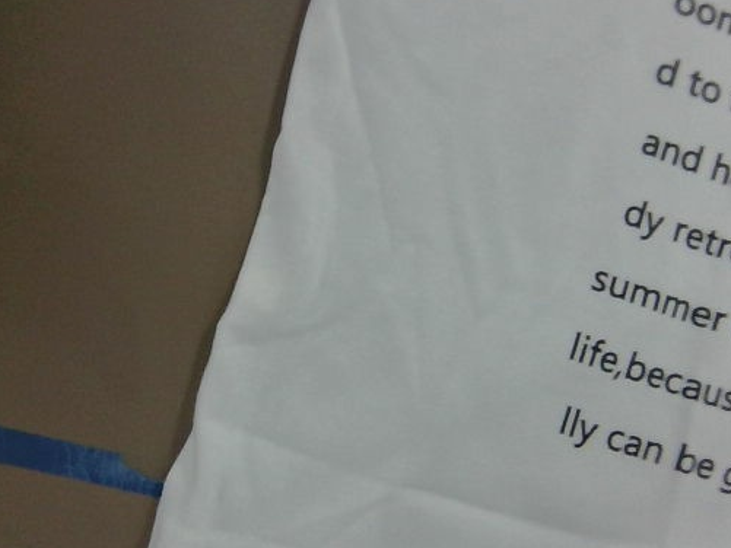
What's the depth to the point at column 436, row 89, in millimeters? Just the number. 196
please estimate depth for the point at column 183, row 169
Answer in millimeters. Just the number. 187
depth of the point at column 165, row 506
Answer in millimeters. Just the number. 190
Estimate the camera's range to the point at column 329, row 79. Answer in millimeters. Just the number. 191
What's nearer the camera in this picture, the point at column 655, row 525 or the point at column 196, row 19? point at column 196, row 19
